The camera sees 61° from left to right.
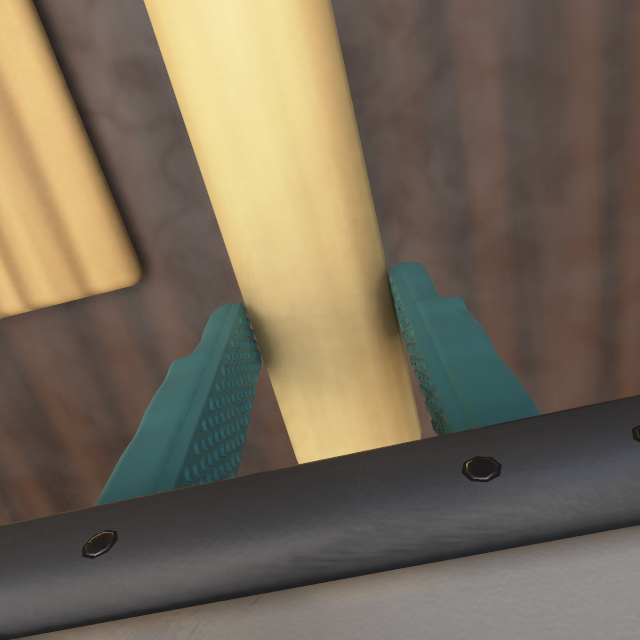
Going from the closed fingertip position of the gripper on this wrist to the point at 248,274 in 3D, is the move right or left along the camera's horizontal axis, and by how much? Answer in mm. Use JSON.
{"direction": "left", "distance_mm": 23}

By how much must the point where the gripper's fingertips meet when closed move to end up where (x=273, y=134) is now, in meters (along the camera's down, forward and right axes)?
(-0.050, -0.035, -0.014)

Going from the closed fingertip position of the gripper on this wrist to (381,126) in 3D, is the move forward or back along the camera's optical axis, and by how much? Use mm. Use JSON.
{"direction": "forward", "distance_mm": 115}

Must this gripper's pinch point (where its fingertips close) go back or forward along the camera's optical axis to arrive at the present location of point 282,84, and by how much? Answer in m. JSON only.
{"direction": "back", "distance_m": 0.040}

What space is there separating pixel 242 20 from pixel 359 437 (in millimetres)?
135

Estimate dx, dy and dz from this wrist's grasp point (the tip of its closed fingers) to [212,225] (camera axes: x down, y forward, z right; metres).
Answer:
(-0.055, 0.136, -0.065)

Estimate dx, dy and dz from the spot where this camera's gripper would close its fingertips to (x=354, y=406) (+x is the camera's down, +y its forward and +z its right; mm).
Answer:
(32, 2, 11)

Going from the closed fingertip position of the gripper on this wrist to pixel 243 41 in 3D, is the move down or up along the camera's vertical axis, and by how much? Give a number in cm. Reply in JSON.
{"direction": "up", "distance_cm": 7.2}

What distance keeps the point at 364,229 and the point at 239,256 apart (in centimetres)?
4.0

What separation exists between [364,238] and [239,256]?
1.54 inches

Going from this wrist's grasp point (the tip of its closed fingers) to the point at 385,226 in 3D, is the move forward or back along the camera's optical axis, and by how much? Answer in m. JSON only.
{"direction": "forward", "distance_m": 0.138}

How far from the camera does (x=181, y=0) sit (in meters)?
0.138

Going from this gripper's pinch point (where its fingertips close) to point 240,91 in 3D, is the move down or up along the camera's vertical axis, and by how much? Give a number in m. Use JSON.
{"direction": "up", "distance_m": 0.061}

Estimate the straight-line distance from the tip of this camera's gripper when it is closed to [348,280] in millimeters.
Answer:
22

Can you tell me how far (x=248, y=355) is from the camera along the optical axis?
173 mm

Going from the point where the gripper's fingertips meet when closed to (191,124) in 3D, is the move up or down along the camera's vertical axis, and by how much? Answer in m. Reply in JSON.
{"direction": "up", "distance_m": 0.054}

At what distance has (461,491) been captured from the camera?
6.4 centimetres

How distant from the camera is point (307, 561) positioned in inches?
2.36

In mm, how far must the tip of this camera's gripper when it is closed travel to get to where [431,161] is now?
165

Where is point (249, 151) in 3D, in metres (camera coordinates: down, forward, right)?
(-0.048, 0.153, -0.020)
